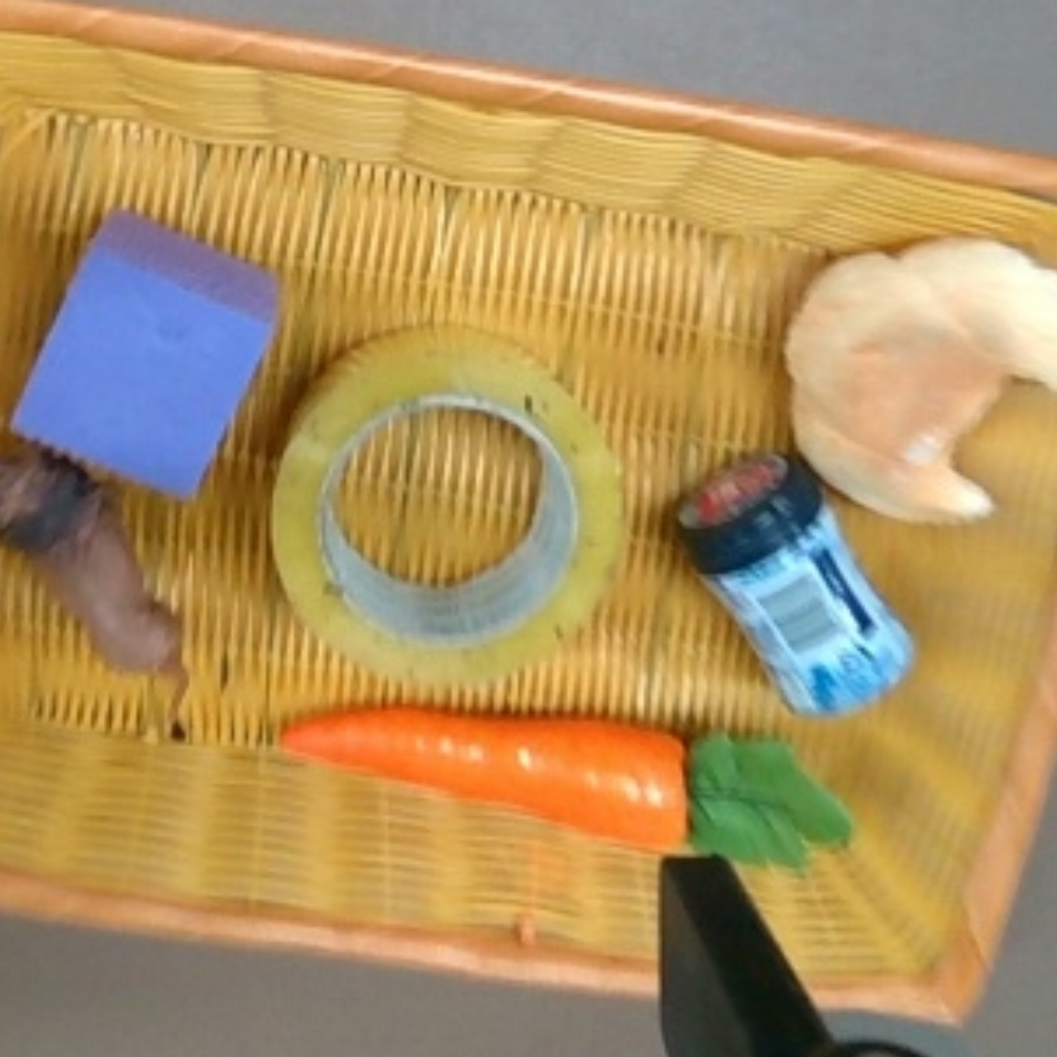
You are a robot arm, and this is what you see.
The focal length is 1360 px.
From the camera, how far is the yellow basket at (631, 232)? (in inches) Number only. 17.9
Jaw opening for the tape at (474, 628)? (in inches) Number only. 4.3
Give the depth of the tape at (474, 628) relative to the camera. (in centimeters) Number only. 44.3
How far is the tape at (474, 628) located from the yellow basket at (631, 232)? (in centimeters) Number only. 14.2
